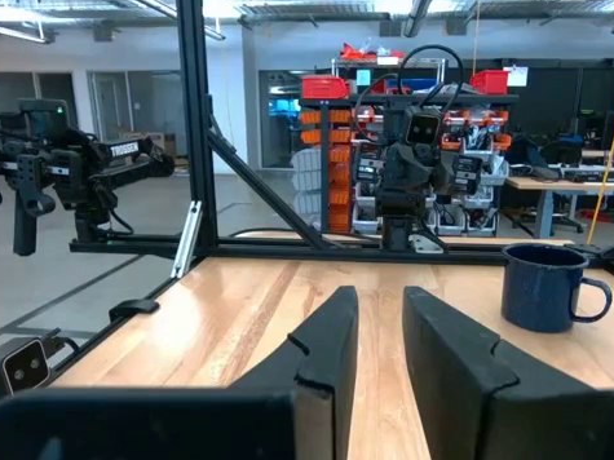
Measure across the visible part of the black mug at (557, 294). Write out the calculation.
Actual size ≈ 10.8 cm
Edges: (557, 247), (557, 331)
Size in pixels = 331 − 247 = 84 px
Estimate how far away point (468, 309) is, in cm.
57.3
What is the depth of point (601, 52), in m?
4.844
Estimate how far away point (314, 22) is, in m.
5.147
